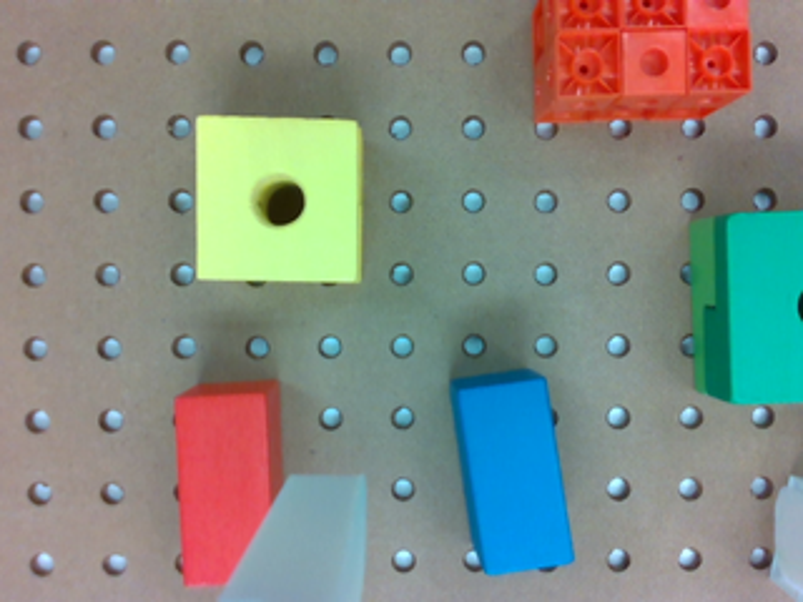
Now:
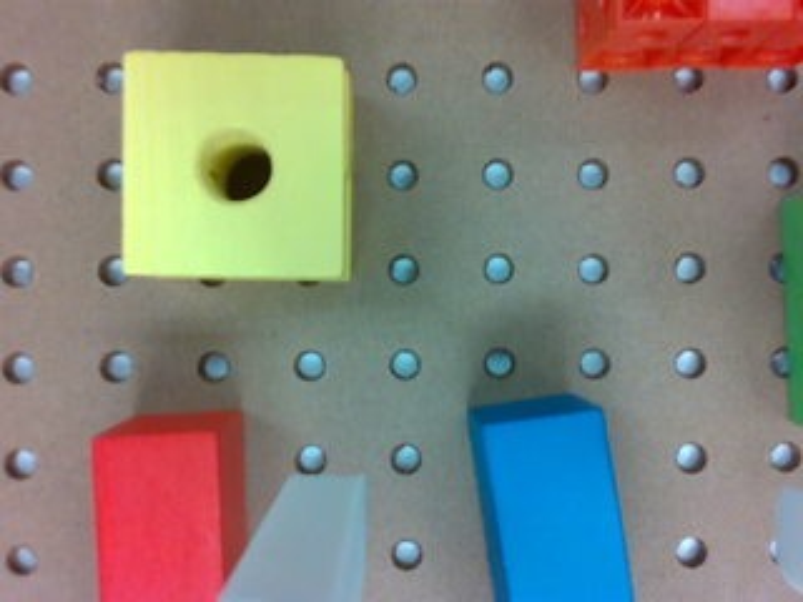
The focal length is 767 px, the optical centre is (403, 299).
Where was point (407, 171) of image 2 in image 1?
[404, 198]
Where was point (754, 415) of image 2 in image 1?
[667, 385]
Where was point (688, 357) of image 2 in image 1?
[617, 341]
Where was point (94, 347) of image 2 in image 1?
[167, 332]
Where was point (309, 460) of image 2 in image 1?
[329, 418]
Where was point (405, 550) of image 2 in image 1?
[401, 486]
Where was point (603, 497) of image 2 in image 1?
[545, 443]
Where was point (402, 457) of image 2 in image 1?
[400, 416]
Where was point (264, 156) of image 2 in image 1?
[297, 190]
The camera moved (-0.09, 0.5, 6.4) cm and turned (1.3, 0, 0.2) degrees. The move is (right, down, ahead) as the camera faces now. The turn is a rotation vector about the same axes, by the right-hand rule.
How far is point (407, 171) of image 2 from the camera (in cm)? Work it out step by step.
Match in image 1: (404, 198)
Lens distortion: small
With the camera's turn undone = (404, 198) rotated by (-1.3, 0, -0.2) degrees = (404, 216)
Shift in y = 216 - 171 = 45 px
Pixels from centre = 216 - 299 = -83 px
Depth = (focal length * move down - pixels from centre * move ahead) / shift = (767 * 0.5 - (-83) * 6.4) / 45 = (383.5 - (-531.2)) / 45 = 914.7 / 45 = 20.3 cm
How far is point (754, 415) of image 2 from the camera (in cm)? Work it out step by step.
Match in image 1: (667, 385)
Lens distortion: small
With the camera's turn undone = (667, 385) rotated by (-1.3, 0, -0.2) degrees = (668, 402)
Shift in x = 668 - 754 = -86 px
Pixels from centre = 668 - 403 = 265 px
Depth = (focal length * move right - pixels from centre * move ahead) / shift = (767 * (-0.09) - 265 * 6.4) / (-86) = (-69.03 - 1696) / (-86) = -1765.03 / (-86) = 20.5 cm
